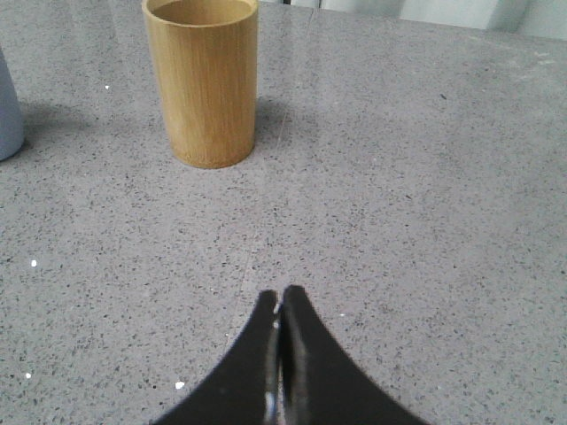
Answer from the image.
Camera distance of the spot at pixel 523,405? That's 261 millimeters.
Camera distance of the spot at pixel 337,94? That's 482 millimeters.
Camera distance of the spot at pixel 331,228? That's 347 millimeters.
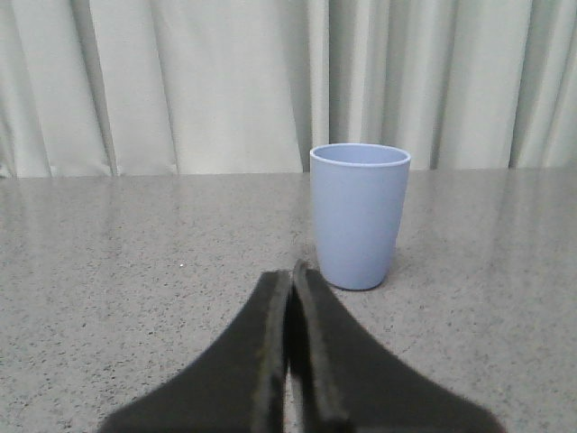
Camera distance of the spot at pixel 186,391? That's 64 millimeters.
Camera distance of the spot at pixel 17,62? That's 605 millimeters.
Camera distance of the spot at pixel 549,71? That's 714 millimeters.
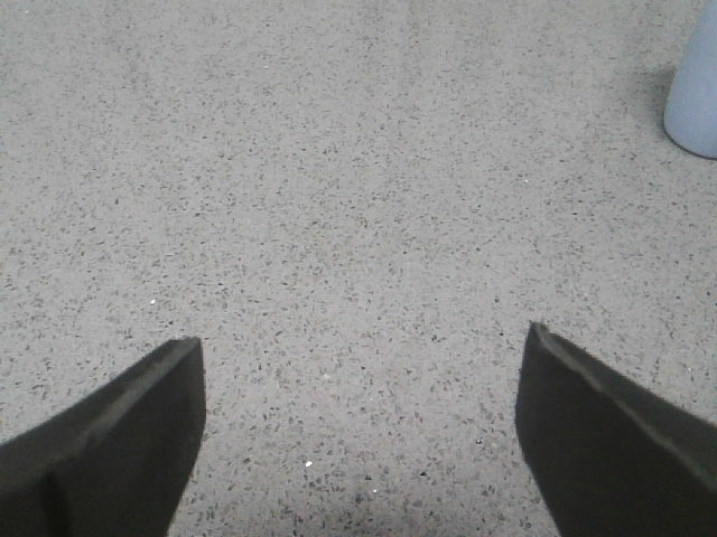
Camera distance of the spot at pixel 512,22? That's 444 millimeters.
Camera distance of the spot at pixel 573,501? That's 91 millimeters.
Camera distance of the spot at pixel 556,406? That's 97 millimeters.
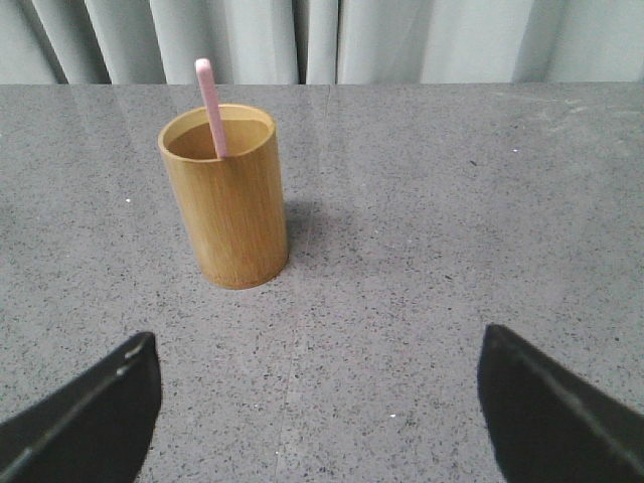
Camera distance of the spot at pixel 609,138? That's 560 millimeters.
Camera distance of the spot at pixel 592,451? That's 72 millimeters.
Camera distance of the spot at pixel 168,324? That's 390 millimeters.
